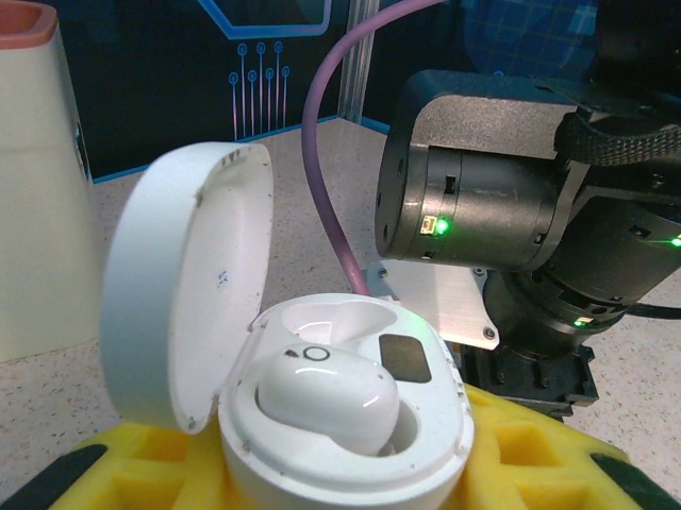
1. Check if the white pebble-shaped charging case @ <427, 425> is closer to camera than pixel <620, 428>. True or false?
true
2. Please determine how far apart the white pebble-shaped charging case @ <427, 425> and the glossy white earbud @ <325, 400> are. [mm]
15 millimeters
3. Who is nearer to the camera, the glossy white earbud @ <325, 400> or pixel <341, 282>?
the glossy white earbud @ <325, 400>
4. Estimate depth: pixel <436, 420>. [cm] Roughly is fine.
6 centimeters
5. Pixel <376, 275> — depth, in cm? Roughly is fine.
24 centimeters
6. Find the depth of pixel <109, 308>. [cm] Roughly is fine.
5 centimeters
